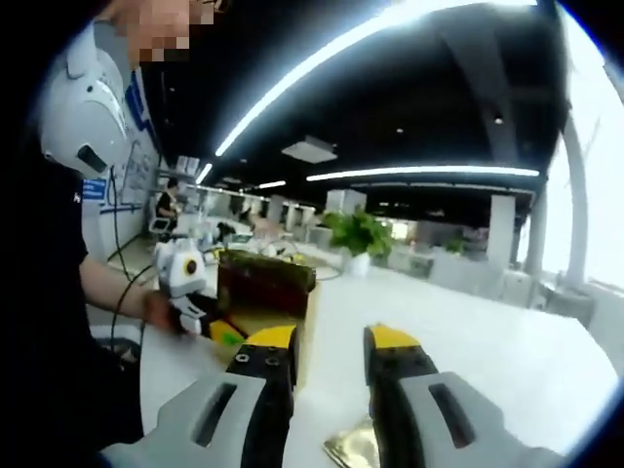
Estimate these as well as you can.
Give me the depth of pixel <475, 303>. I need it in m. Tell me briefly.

Around 0.69 m.

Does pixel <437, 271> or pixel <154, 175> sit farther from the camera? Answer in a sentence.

Pixel <154, 175> is further away.

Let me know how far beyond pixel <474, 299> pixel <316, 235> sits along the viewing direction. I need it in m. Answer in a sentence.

It's 2.75 m farther away.

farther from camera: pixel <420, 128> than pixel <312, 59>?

Yes.

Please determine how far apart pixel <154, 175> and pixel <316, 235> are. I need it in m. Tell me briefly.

Best guess: 4.78 m.

